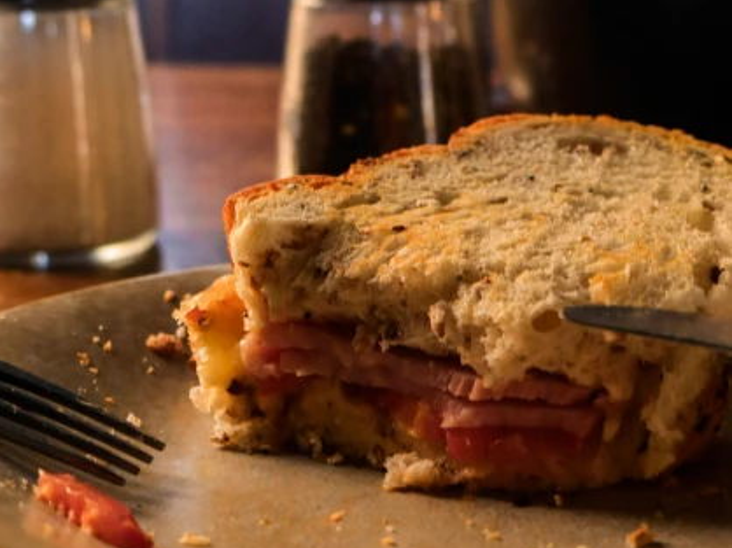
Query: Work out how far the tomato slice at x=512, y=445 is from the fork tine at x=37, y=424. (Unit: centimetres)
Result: roughly 10.5 cm
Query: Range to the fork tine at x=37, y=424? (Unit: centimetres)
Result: roughly 55.3 cm
